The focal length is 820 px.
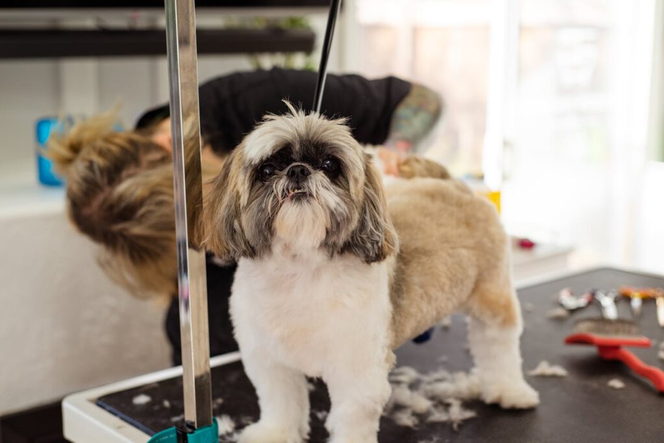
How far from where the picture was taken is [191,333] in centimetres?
86

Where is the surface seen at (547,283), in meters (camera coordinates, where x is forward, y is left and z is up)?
(1.74, -0.46, -0.13)

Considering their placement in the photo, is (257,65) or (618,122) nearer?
(257,65)

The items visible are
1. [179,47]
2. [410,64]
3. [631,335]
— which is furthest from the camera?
[410,64]

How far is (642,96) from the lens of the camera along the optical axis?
4.34 meters

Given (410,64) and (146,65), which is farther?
(410,64)

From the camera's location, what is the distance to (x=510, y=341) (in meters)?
1.06

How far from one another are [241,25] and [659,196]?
2.42m

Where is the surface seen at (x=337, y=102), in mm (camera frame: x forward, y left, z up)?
(1082, -7, 157)

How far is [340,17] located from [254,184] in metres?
2.79

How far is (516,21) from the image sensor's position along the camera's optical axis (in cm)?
415

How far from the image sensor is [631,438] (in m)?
1.03

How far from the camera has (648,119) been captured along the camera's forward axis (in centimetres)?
430

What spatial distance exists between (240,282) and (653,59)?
3918mm

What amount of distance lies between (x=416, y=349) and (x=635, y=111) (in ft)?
11.2

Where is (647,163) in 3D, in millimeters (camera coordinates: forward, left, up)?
(4285, -1653, 306)

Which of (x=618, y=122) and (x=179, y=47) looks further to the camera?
(x=618, y=122)

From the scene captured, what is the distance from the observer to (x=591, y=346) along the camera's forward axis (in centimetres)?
136

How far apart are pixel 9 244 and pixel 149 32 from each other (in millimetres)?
845

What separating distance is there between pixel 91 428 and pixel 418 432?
0.45m

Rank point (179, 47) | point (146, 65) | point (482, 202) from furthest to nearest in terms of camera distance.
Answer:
1. point (146, 65)
2. point (482, 202)
3. point (179, 47)

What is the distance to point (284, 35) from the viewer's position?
2.99m

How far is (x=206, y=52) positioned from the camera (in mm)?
2783
